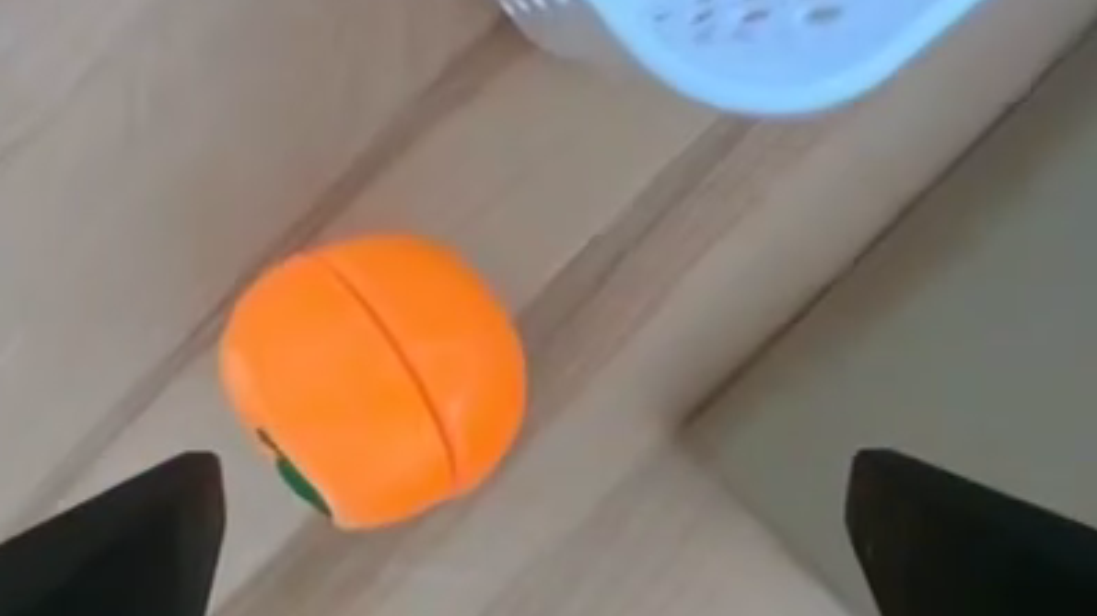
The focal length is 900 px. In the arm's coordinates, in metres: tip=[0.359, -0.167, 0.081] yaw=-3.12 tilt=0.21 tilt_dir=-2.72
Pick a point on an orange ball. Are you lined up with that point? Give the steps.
Orange ball: at (374, 352)
Going straight down, the gripper lands at: (474, 392)
Error right in the picture ~ -0.016 m
Error up in the picture ~ 0.007 m
Picture right, in the arm's axes = (cos(yaw), sin(yaw)) = (cos(-3.12), sin(-3.12)) = (-1.000, -0.022)
Picture up, in the arm's axes = (-sin(yaw), cos(yaw)) = (0.022, -1.000)
Move = error right * picture right + error up * picture up = -0.016 * (-1.000, -0.022) + 0.007 * (0.022, -1.000) = (0.016, -0.007) m
New position = tip + move = (0.359, -0.167) + (0.016, -0.007) = (0.375, -0.174) m
Length of the move = sqrt(0.016**2 + (-0.007)**2) = 0.017 m
Lined up (within 0.02 m)? 0.017 < 0.02, so yes
